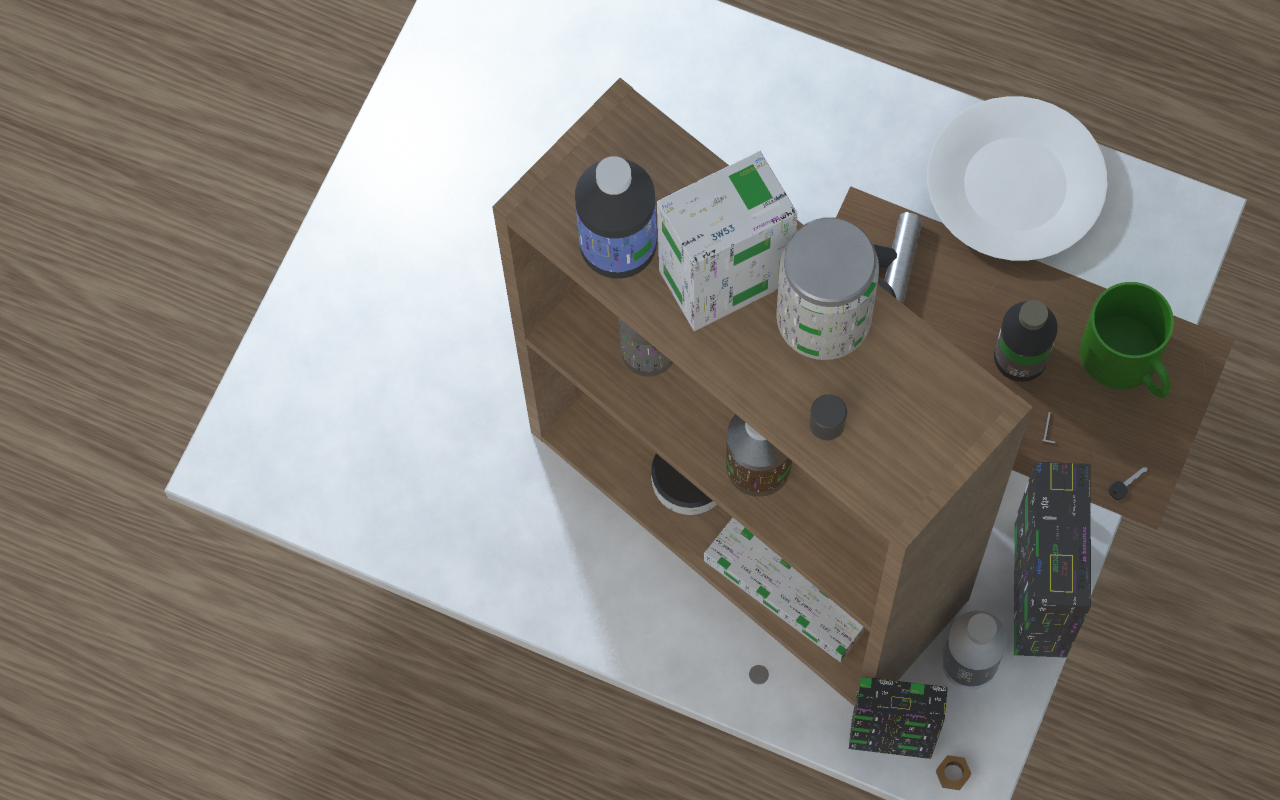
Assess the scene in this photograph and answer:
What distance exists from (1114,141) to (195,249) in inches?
51.76

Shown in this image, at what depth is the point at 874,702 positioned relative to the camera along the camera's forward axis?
2.83 meters

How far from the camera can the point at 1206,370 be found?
313.5 cm

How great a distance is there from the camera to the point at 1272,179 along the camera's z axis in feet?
13.02

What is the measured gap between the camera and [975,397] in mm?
2472

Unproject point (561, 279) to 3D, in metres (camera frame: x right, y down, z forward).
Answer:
(-0.078, -0.120, 2.789)

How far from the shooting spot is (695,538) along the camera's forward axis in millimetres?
3063

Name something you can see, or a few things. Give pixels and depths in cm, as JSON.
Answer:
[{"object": "plate", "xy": [1017, 178], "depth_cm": 321.6}, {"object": "box", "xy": [724, 239], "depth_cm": 235.9}]

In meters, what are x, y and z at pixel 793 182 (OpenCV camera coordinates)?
(0.177, -0.250, 3.225)

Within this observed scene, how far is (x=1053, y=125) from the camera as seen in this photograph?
10.586 ft

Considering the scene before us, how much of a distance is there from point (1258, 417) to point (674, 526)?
113.1 cm

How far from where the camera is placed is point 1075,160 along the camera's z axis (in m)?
3.21

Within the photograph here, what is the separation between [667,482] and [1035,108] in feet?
2.06

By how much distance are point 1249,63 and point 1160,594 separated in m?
0.81

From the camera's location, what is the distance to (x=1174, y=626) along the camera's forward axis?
147.62 inches

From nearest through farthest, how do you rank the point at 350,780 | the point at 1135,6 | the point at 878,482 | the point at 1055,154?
the point at 878,482
the point at 1055,154
the point at 350,780
the point at 1135,6

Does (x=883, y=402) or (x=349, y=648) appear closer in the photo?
(x=883, y=402)

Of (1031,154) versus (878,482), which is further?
(1031,154)
